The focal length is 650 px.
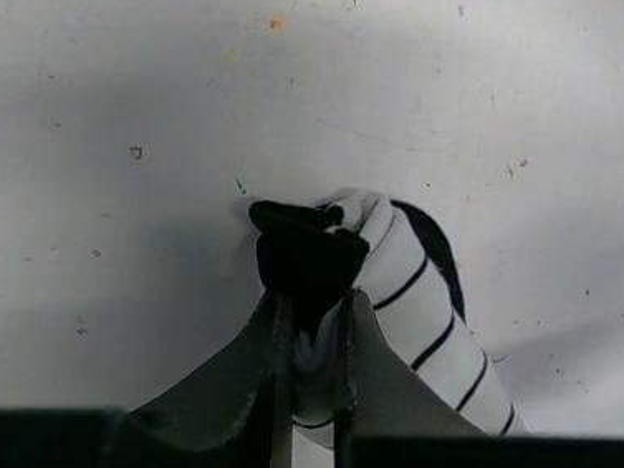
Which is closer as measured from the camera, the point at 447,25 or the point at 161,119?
the point at 161,119

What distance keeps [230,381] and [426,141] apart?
0.110 meters

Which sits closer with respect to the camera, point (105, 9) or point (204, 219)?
point (105, 9)

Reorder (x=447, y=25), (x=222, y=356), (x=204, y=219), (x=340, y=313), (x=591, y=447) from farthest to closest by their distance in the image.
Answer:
1. (x=447, y=25)
2. (x=204, y=219)
3. (x=340, y=313)
4. (x=222, y=356)
5. (x=591, y=447)

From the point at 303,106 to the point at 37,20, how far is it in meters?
0.061

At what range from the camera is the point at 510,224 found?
0.679ft

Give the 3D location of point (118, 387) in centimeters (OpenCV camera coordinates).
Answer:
(-4.4, 3.5, 14.9)

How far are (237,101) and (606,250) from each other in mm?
161

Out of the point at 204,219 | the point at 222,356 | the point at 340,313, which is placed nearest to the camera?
the point at 222,356

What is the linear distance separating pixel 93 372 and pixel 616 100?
0.190 metres

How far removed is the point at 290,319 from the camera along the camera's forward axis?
122mm

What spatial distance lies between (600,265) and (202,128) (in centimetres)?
16.6

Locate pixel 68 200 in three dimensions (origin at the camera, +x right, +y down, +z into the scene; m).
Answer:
(-0.049, -0.007, 0.134)

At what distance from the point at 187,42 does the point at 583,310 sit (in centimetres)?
17.8

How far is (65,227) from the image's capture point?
0.136 metres

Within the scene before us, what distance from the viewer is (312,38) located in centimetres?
15.5

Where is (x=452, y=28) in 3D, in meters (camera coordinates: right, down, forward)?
(0.039, -0.057, 0.176)

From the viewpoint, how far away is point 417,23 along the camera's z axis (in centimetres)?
17.0

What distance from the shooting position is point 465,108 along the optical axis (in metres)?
0.185

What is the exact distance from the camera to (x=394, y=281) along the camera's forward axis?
0.148 meters

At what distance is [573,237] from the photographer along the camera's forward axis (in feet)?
0.742

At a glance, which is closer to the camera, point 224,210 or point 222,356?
point 222,356

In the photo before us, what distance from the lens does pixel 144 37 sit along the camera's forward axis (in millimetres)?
135
